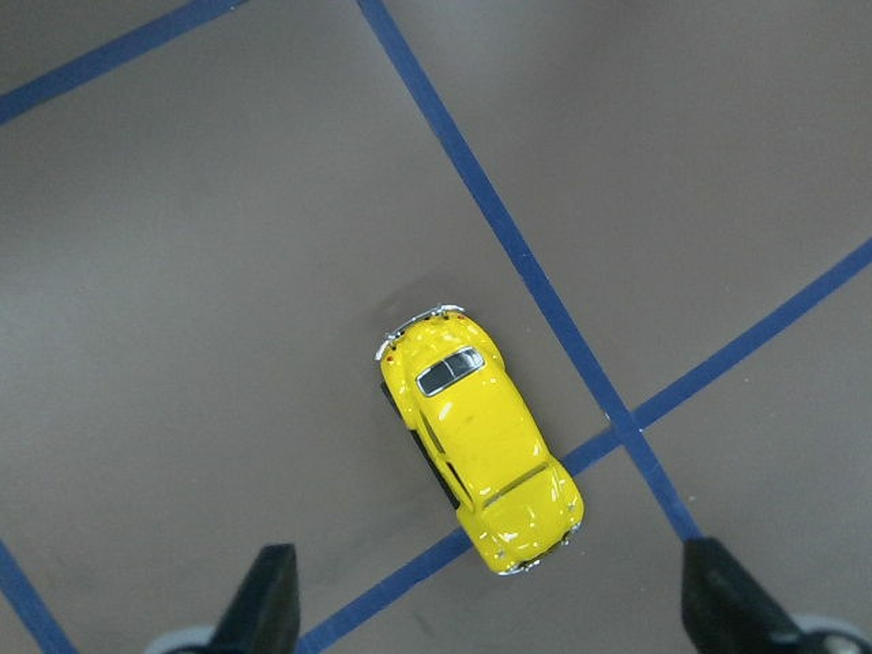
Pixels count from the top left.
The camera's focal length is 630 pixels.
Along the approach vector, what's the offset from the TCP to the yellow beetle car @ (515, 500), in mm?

The yellow beetle car @ (515, 500) is 80 millimetres ahead.

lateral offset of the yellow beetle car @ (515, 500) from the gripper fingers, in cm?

That's 1.7 centimetres right.

